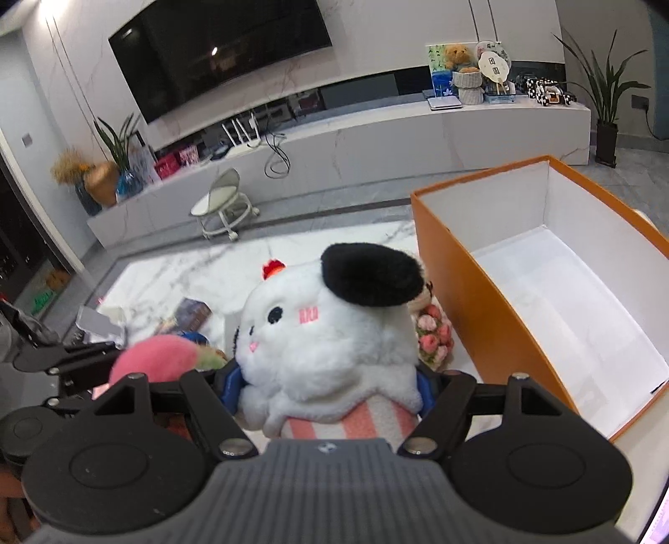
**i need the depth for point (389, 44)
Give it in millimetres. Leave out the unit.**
1185

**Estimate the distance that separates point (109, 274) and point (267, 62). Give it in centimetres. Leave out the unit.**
171.3

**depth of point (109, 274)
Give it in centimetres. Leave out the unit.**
182.5

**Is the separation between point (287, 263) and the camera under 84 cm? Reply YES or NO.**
YES

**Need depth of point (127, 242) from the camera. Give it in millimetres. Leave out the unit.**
2134

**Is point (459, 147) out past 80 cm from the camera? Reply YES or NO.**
YES

